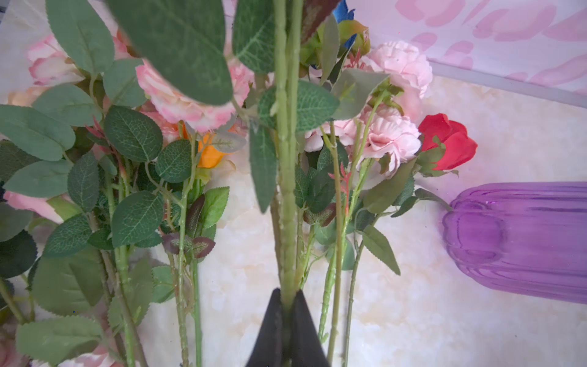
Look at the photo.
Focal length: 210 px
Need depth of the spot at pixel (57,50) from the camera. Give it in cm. From where the picture was taken, the spot at pixel (57,50) is about 15.3 cm away.
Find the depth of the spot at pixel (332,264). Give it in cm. The distance between the lens and the spot at pixel (332,264) is 20.1 cm.
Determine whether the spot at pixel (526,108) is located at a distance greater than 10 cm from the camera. yes
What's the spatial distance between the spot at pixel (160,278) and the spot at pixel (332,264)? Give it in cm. Measured in 3D, the distance from the spot at pixel (160,278) to the spot at pixel (332,264) is 16.8 cm.
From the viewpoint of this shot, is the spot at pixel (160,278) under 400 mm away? yes
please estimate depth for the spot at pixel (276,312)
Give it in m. Seen from the camera, the spot at pixel (276,312) lies at a depth of 0.077 m.
